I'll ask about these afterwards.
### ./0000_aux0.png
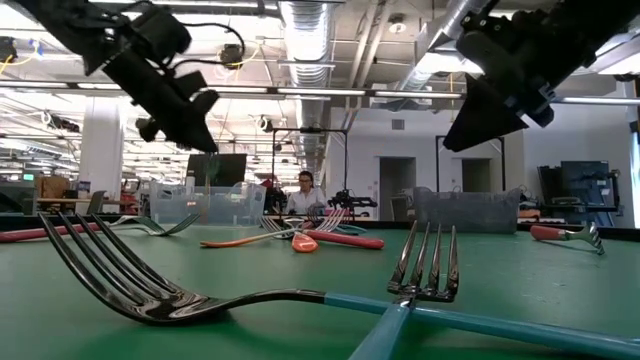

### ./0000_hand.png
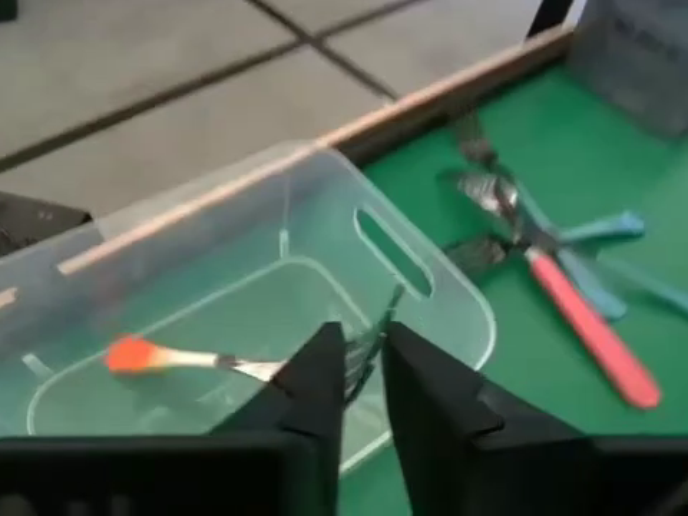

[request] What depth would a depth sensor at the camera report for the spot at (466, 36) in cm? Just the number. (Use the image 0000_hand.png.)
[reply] 215.0
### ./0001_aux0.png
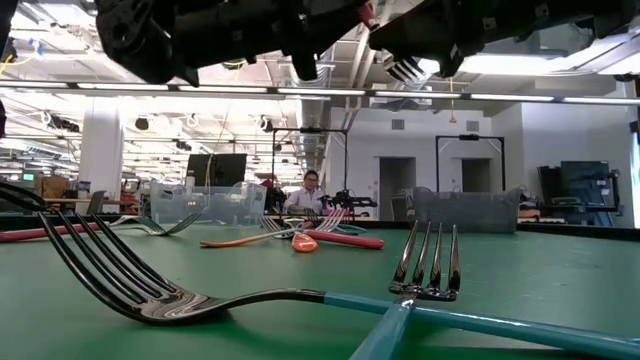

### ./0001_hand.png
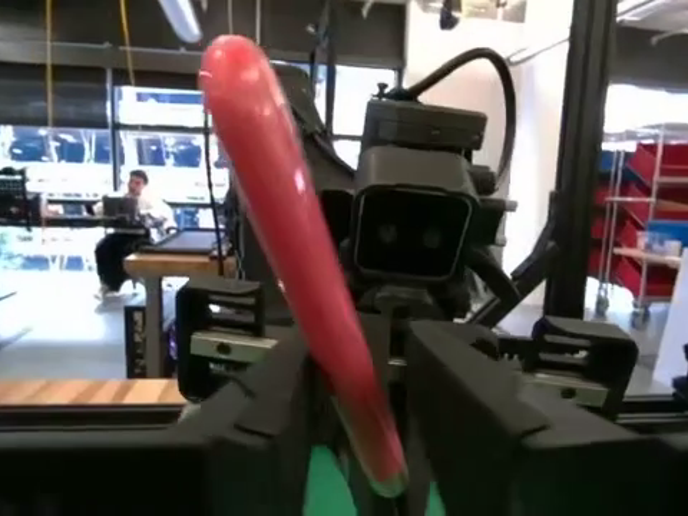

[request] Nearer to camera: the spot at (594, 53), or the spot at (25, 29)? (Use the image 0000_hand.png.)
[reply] spot at (594, 53)
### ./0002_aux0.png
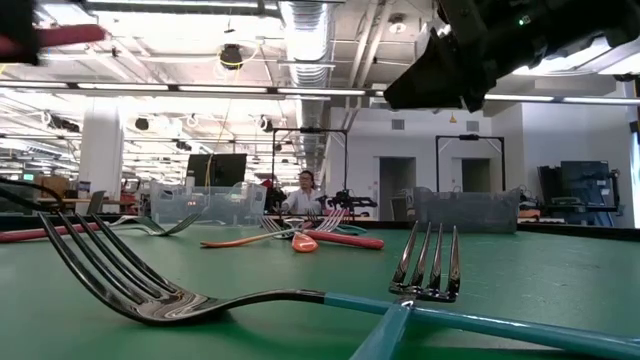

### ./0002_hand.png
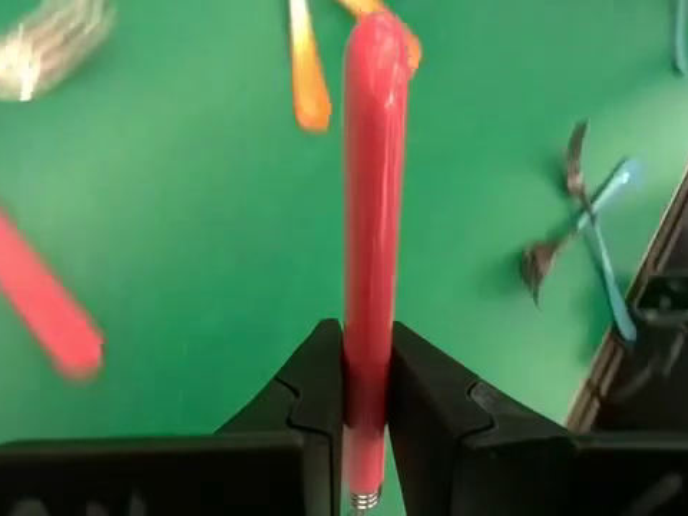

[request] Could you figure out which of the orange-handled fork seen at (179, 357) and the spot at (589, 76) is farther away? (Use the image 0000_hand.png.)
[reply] spot at (589, 76)
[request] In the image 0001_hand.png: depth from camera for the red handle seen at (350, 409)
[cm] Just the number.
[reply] 8.7
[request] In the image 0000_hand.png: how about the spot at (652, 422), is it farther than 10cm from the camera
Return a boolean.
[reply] true
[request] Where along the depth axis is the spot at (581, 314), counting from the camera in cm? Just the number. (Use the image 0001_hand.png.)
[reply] 55.7
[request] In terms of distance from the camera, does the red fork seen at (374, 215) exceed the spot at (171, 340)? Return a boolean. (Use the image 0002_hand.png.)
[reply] false
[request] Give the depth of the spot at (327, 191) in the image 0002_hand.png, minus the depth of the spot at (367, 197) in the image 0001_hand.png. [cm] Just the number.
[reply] 10.3
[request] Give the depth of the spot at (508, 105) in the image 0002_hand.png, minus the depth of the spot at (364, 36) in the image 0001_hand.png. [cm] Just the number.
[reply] -397.3
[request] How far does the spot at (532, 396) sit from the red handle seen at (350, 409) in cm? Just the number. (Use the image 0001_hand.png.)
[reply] 3.3
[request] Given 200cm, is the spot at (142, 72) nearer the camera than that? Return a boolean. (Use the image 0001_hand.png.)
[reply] false
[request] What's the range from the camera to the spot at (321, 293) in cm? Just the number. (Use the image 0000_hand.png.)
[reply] 27.0
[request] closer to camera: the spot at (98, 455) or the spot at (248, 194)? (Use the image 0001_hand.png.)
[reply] spot at (98, 455)
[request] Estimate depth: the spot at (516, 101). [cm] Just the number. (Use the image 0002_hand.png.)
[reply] 36.1
